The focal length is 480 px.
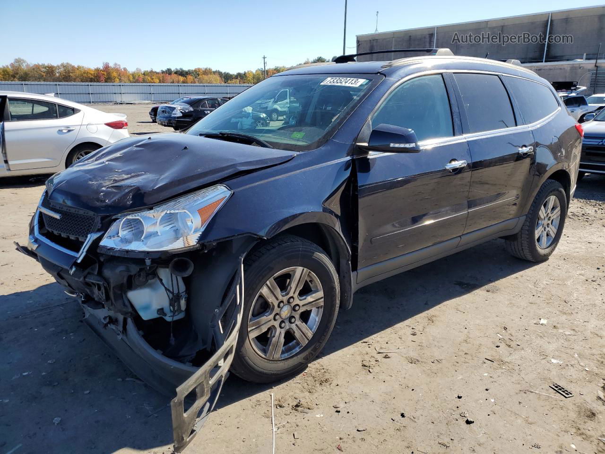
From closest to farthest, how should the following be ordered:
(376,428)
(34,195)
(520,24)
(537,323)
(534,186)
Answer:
1. (376,428)
2. (537,323)
3. (534,186)
4. (34,195)
5. (520,24)

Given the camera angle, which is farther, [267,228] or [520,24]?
[520,24]

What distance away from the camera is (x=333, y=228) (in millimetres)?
3033

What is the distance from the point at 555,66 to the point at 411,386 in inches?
1868

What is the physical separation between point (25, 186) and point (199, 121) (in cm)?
584

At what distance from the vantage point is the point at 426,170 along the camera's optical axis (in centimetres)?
355

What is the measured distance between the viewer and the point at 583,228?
6551 mm

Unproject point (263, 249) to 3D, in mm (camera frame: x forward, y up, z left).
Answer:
(2705, -128, 224)

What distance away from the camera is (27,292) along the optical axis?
4141 mm

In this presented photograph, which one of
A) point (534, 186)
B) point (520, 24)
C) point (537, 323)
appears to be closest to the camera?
point (537, 323)

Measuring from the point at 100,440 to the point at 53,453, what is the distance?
8.6 inches

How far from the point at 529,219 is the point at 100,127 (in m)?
7.16

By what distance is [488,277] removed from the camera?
4.82 m

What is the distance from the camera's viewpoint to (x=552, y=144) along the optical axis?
477 centimetres

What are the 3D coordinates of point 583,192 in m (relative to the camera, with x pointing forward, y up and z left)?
(8.92, 0.64, -5.26)

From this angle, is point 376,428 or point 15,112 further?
point 15,112

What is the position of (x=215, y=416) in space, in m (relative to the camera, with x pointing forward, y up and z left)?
(2.70, -1.08, 0.49)

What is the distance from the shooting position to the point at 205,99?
1989 centimetres

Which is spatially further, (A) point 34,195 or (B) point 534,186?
(A) point 34,195

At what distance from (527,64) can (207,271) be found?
50358 mm

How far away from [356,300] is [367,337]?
2.12 ft

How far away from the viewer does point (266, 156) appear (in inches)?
114

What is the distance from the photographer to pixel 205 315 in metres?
2.57
